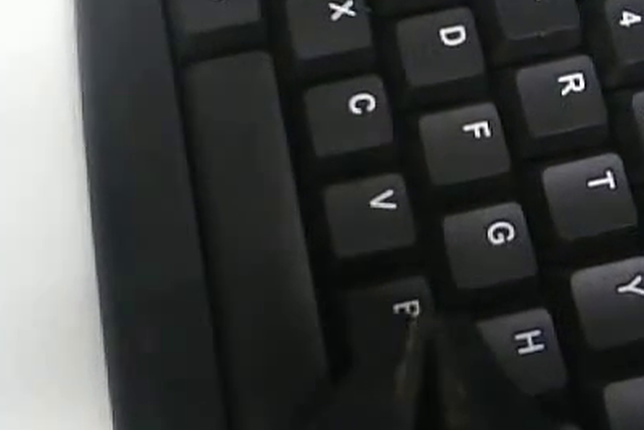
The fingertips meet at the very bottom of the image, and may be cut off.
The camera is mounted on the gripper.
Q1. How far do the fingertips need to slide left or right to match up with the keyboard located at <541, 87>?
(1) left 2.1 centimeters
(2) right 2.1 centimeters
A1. 2

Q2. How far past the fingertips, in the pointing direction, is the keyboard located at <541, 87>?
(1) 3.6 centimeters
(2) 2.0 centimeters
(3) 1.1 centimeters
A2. 1

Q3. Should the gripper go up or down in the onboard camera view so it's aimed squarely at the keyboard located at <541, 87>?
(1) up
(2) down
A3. 1

